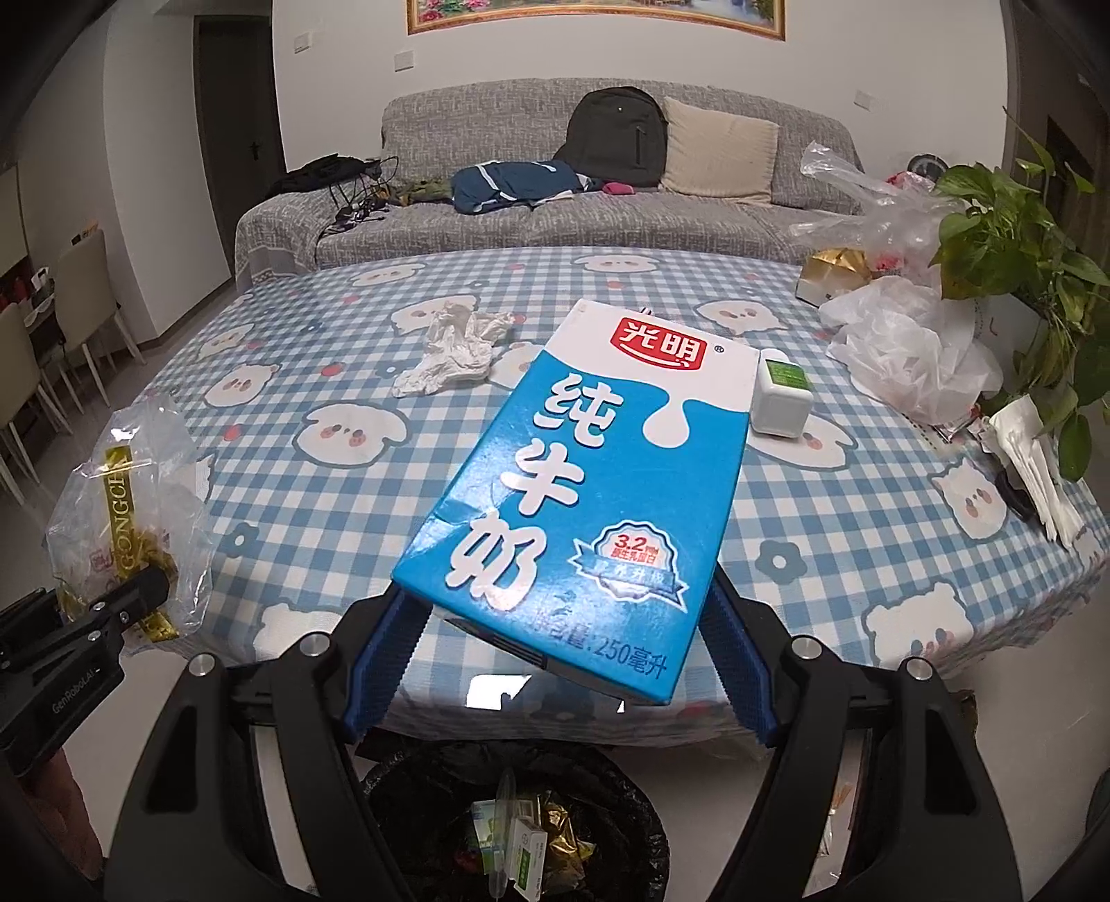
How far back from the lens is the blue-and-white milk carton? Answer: Around 0.097 m.
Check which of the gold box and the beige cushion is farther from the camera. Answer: The beige cushion.
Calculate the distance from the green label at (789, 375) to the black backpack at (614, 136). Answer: Around 1.352 m.
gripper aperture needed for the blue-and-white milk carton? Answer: Around 0.062 m.
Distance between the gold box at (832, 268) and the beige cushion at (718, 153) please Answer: Around 1.087 m.
